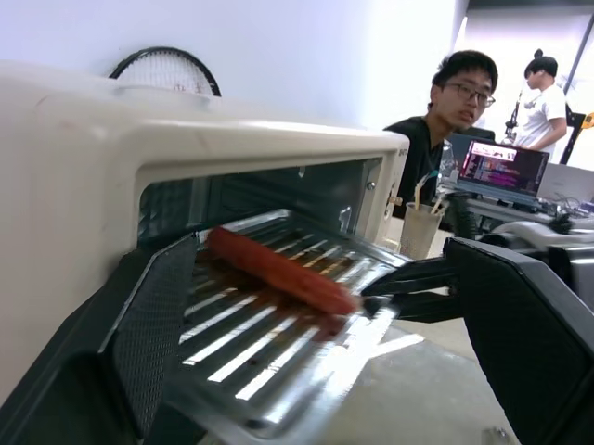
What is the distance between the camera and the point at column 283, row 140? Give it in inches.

About 6.3 in from the camera.

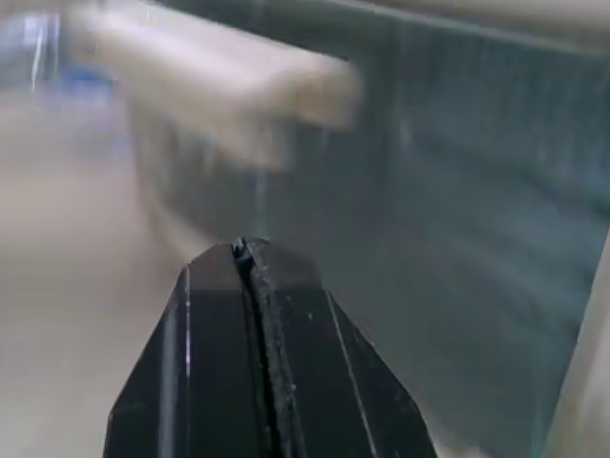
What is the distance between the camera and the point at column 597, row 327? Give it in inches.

About 7.6 in from the camera.

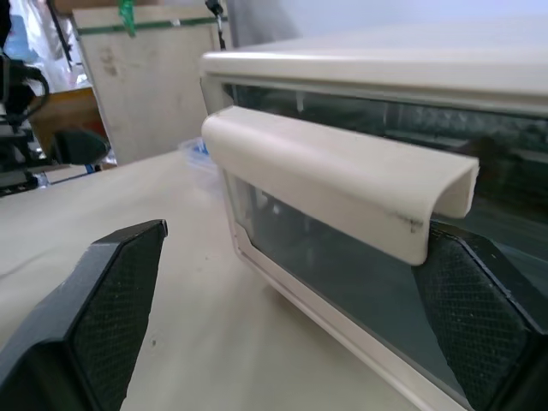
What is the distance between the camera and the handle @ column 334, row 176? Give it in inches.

About 4.0 in from the camera.

